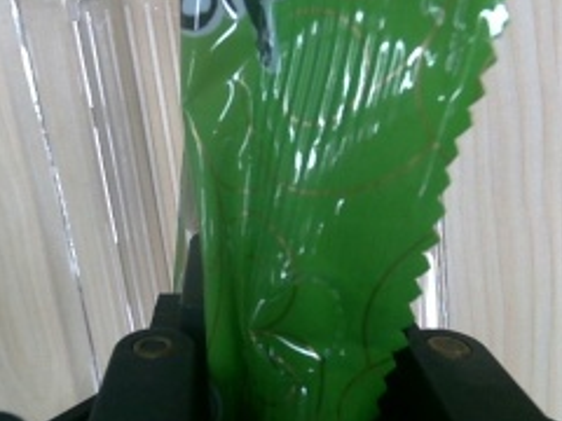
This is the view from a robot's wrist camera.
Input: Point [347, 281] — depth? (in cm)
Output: 6.6 cm
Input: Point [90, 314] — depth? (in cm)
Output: 28.1 cm
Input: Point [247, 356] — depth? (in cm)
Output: 6.7 cm
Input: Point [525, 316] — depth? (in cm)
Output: 31.2 cm
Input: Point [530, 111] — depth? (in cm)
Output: 29.0 cm
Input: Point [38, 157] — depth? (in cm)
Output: 26.3 cm
